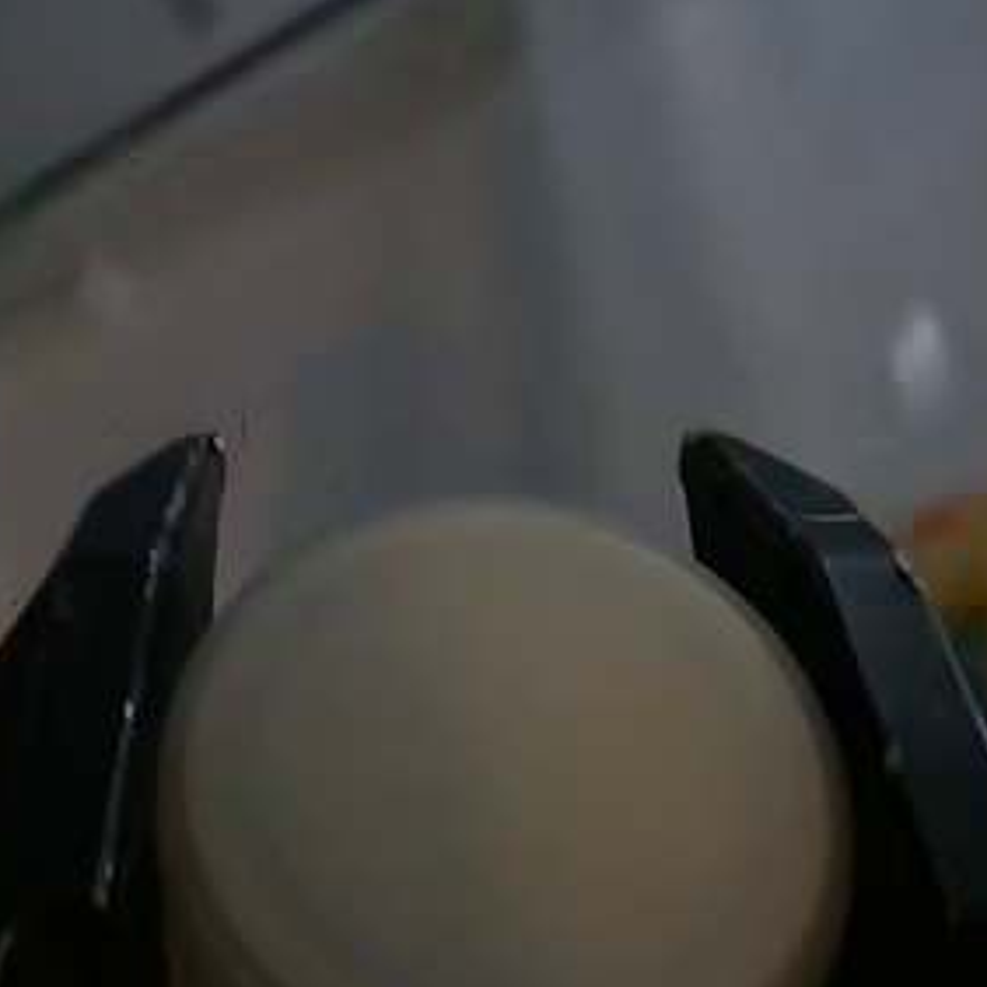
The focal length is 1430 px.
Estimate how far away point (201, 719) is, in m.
0.075
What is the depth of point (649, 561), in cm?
8.1
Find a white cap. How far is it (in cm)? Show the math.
Pixel: (505, 848)
Edges: (162, 834), (845, 834)
Apparent size = 845 − 162 = 683 px
Physical size ≈ 3.4 cm
Depth = focal length × physical size / apparent size = 1430 × 3.4 / 683 = 7.1 cm
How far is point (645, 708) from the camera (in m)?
0.075
